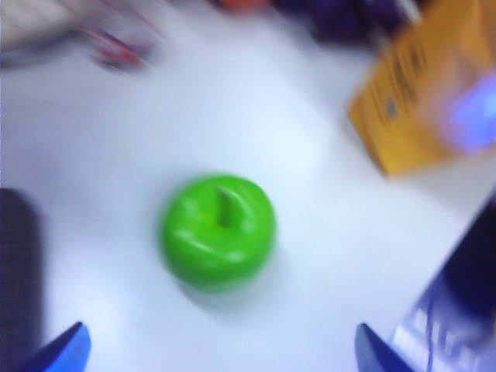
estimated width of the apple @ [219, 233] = 7.6 centimetres
